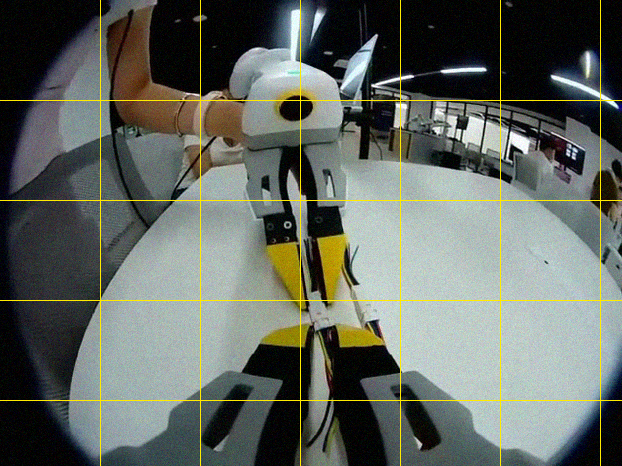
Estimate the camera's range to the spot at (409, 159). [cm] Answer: 424.2
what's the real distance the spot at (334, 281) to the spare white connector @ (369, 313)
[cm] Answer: 3.3
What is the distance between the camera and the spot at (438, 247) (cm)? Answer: 20.3
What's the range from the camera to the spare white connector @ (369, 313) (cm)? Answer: 12.9
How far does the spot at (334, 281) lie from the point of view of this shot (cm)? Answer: 13.9
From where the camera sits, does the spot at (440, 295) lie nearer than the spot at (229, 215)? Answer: yep
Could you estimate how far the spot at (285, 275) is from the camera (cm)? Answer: 13.5
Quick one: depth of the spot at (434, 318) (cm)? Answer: 12.6
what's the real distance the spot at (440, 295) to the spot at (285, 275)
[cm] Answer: 12.8
